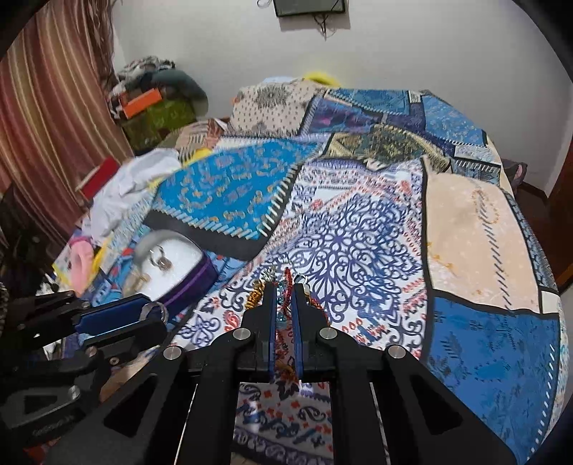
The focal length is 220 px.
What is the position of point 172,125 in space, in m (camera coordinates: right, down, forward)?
(-0.781, -0.817, 1.344)

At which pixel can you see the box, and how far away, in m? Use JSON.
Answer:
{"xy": [186, 283], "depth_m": 0.182}

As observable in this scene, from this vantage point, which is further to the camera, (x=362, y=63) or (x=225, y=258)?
(x=362, y=63)

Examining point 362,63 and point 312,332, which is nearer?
point 312,332

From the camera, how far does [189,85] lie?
1229 mm

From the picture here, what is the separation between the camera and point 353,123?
0.52m

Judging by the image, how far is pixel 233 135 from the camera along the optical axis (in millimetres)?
558

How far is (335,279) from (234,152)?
304 mm

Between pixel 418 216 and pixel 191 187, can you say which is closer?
pixel 418 216

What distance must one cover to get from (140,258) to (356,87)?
4.692 ft

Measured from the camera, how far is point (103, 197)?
0.65 meters

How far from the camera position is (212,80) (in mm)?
1290

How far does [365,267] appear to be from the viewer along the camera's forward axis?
0.493 ft

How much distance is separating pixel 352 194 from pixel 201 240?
17.9cm

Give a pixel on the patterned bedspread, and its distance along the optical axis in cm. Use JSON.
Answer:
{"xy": [358, 247], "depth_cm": 15.7}

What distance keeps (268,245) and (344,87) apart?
4.440 ft

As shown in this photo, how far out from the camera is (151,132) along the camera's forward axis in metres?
1.26

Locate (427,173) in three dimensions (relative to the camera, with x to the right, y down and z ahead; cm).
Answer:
(16.7, -7.1, 20.2)

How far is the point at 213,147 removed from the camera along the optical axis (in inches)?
35.33
